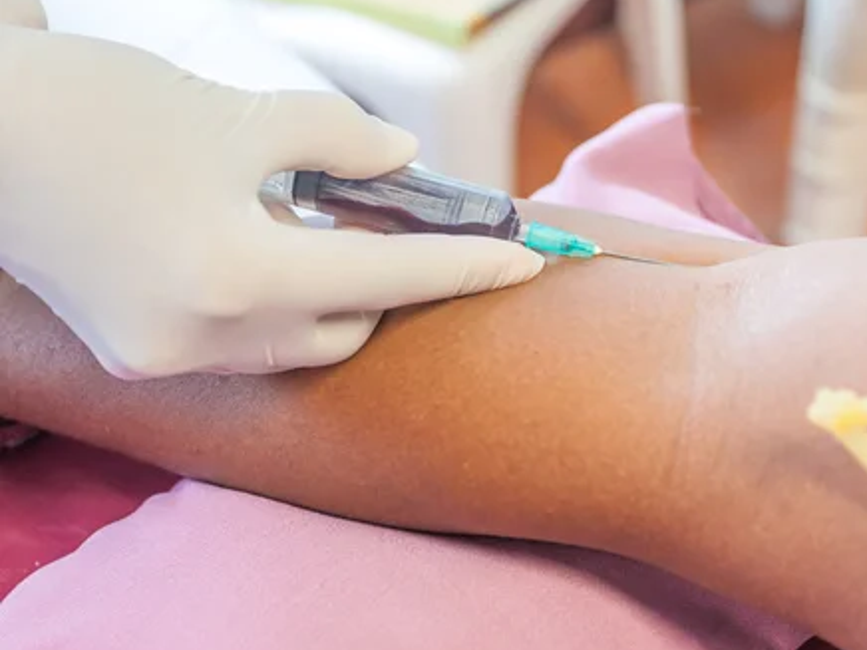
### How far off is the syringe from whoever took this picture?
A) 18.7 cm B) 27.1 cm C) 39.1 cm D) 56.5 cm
D) 56.5 cm

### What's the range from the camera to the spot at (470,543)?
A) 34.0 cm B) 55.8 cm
B) 55.8 cm

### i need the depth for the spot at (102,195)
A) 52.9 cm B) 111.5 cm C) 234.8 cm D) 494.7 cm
A) 52.9 cm

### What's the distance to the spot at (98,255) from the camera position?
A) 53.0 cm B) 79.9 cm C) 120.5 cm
A) 53.0 cm

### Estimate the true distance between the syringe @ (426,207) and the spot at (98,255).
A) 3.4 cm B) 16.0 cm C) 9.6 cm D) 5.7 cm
C) 9.6 cm

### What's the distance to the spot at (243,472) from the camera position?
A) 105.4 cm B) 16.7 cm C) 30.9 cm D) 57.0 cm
D) 57.0 cm

